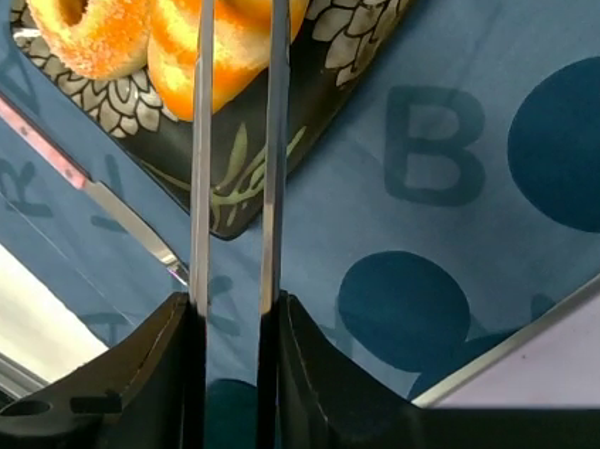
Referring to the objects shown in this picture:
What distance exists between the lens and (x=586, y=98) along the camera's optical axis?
22.7cm

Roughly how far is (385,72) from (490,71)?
45 millimetres

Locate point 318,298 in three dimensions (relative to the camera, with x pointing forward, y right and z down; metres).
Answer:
(0.325, 0.010, 0.043)

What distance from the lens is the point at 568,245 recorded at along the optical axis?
0.251 metres

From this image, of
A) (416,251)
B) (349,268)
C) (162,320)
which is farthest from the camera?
(349,268)

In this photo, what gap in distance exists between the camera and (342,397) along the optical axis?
0.080 m

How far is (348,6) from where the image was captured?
241 mm

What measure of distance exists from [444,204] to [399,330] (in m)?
0.080

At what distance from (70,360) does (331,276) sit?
299mm

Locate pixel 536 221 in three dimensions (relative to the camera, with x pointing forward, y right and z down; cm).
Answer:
(25.3, 10.4, -0.1)

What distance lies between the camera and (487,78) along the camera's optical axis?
0.240 meters

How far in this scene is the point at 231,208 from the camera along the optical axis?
30.1cm

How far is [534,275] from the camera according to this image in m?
0.263

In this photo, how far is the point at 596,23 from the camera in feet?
0.708

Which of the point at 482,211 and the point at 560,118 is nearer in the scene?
the point at 560,118

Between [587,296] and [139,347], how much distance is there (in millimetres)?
222

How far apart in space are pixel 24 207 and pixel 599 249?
1.270ft

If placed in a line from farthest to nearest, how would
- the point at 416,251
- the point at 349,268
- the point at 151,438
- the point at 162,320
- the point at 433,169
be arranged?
the point at 349,268 > the point at 416,251 > the point at 433,169 > the point at 162,320 > the point at 151,438

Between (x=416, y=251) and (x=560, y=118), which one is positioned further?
(x=416, y=251)

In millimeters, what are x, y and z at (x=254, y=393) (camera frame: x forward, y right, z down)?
(378, -31, 116)

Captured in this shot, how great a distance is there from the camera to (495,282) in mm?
273

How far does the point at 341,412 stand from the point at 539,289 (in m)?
0.219

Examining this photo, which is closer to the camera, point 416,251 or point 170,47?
point 170,47
